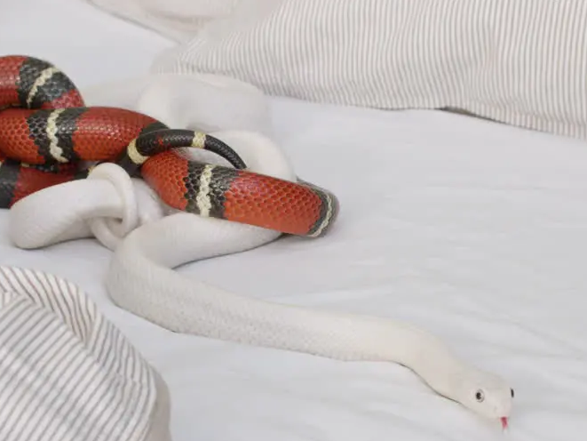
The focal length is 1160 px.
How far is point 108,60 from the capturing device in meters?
1.80

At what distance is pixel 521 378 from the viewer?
3.14ft

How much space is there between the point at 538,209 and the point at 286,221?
0.98ft

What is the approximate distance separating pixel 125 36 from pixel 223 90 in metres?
0.54

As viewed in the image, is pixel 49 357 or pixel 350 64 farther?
pixel 350 64

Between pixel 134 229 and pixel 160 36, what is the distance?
2.75ft

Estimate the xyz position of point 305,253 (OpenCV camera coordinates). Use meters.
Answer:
(0.01, 0.03, 1.19)

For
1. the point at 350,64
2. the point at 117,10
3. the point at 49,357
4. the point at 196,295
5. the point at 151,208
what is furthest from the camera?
the point at 117,10

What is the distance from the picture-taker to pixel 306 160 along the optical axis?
1.44 metres

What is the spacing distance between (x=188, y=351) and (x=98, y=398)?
322 mm

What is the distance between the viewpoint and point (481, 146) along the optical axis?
146 centimetres

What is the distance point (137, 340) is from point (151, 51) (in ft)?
3.10

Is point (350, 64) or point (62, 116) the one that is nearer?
point (62, 116)

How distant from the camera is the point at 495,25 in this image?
1.45m

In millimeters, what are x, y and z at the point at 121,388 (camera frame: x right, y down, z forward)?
(-100, 98, 674)

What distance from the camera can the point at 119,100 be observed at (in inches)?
58.1

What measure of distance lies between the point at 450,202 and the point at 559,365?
366 millimetres

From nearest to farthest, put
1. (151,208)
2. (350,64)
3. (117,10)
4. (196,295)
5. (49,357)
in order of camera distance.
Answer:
(49,357)
(196,295)
(151,208)
(350,64)
(117,10)

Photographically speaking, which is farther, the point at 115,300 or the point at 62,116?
the point at 62,116

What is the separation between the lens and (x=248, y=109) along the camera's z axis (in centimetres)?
144

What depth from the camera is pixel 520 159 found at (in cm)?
143

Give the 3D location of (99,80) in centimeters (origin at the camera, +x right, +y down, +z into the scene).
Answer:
(-29, -21, 171)

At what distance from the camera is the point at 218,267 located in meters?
1.18
